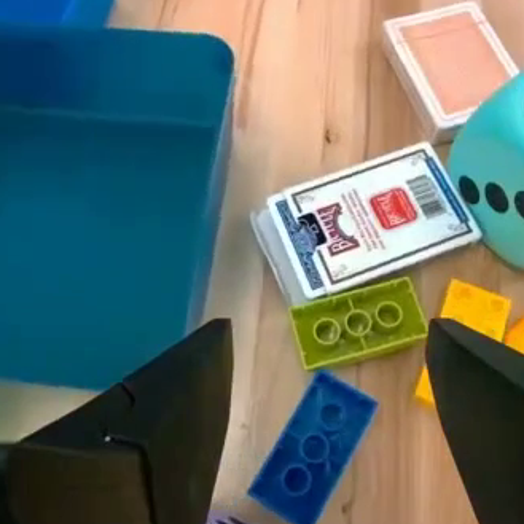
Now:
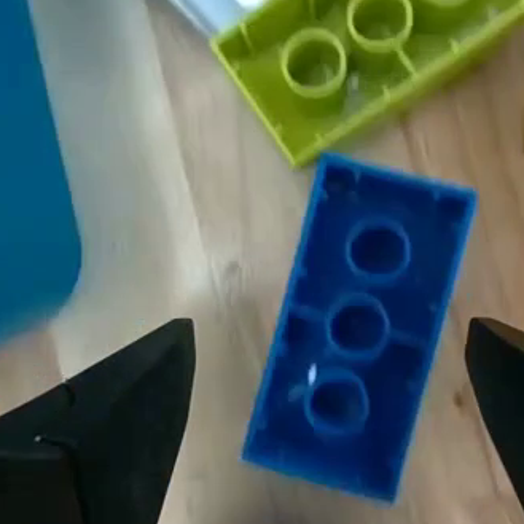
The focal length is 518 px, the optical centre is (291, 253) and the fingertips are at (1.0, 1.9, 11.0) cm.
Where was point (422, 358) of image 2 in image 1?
[337, 470]
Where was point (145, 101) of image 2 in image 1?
[247, 315]
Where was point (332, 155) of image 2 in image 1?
[322, 369]
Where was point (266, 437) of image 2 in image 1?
[260, 488]
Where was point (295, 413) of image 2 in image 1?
[276, 480]
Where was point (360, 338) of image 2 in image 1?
[314, 454]
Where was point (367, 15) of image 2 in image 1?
[353, 318]
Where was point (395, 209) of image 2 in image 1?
[343, 399]
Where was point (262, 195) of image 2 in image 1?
[285, 376]
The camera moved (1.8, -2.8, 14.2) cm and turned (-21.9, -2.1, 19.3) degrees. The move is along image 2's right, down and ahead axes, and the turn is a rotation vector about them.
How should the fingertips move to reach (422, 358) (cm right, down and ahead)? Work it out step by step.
Same point in image 1: (337, 470)
Lens distortion: small
Without the rotation = (337, 470) rotated by (21.9, 2.1, -19.3) degrees = (385, 236)
Shift in y = 236 - 358 = -122 px
Pixels from centre = 236 - 253 = -17 px
Depth = (focal length * move down - pixels from centre * move ahead) / shift = (518 * (-2.8) - (-17) * 14.2) / (-122) = (-1450.4 - (-241.4)) / (-122) = -1209 / (-122) = 9.9 cm
Right of the camera = (x - centre x) * depth / focal length = (422 - 291) * 9.9 / 518 = 2.5 cm
Down from the camera = (y - centre y) * depth / focal length = (358 - 253) * 9.9 / 518 = 2.0 cm
Offset = (right, down, depth) - fingertips = (2.5, 2.0, 9.9) - (1.0, 1.9, 11.0) = (1.5, 0.1, -1.1) cm
Is that point where the fingertips would close? yes
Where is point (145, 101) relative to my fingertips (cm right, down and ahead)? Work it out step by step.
Same point in image 1: (247, 315)
Lens distortion: small
Without the rotation = (247, 315) rotated by (21.9, 2.1, -19.3) degrees = (255, 126)
Shift in x = 255 - 145 = 110 px
Pixels from centre = 255 - 291 = -36 px
Depth = (focal length * move right - pixels from centre * move ahead) / shift = (518 * 1.8 - (-36) * 14.2) / 110 = (932.4 - (-511.2)) / 110 = 1443.6 / 110 = 13.1 cm
Right of the camera = (x - centre x) * depth / focal length = (145 - 291) * 13.1 / 518 = -3.7 cm
Down from the camera = (y - centre y) * depth / focal length = (101 - 253) * 13.1 / 518 = -3.8 cm
Offset = (right, down, depth) - fingertips = (-3.7, -3.8, 13.1) - (1.0, 1.9, 11.0) = (-4.7, -5.7, 2.1) cm
Is that point where the fingertips would close? no
